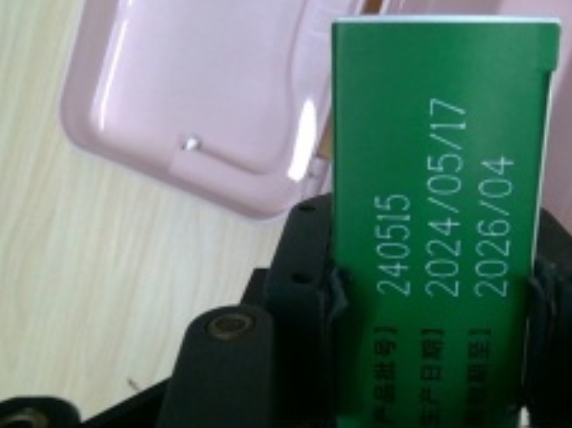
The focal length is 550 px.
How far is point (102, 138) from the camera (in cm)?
32.5
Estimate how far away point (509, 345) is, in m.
0.084
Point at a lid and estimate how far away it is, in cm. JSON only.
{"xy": [211, 49], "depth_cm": 31.2}
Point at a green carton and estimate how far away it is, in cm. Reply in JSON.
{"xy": [444, 262], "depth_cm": 8.2}
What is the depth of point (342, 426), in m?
0.088
